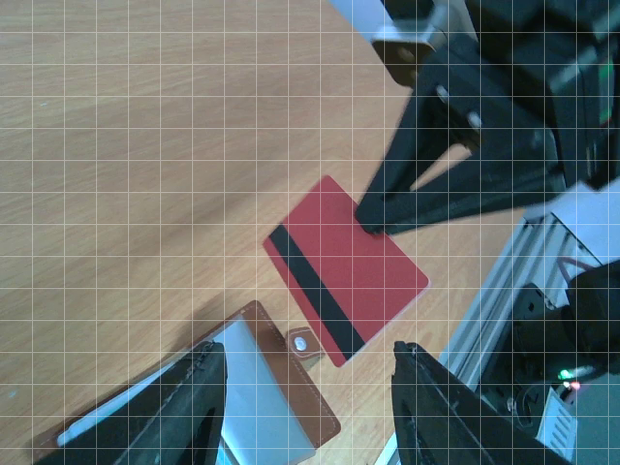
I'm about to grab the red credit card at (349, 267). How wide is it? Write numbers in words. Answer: five centimetres
